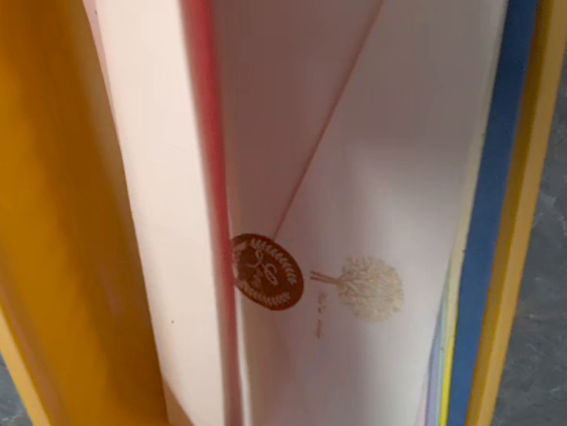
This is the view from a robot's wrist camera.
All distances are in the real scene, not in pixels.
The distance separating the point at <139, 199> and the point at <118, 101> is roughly 0.030 m.
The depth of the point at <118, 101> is 0.145 m.
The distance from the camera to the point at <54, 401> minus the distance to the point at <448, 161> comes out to 0.042 m.
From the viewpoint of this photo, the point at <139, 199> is 0.160 m away.
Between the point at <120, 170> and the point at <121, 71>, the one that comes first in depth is the point at <121, 71>.
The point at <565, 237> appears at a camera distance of 0.273 m.
